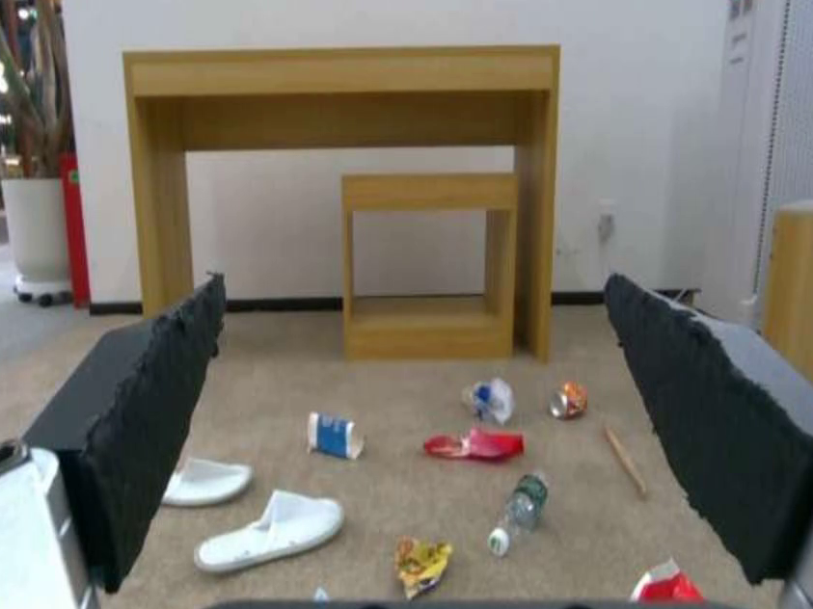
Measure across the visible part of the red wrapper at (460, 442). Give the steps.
True span: about 22.0 cm
Edge pixels: (425, 441), (523, 446)
Span in pixels = sqrt((523 - 425)^2 + (446 - 441)^2) = 98 px
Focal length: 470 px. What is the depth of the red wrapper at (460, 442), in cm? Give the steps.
Depth = focal length * true span / span in pixels = 470 * 22.0 / 98 = 105.5 cm
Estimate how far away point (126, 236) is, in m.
2.11
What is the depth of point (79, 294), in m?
2.25
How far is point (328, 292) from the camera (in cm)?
217.8
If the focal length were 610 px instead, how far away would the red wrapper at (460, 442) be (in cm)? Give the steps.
Depth = focal length * true span / span in pixels = 610 * 22.0 / 98 = 136.9 cm
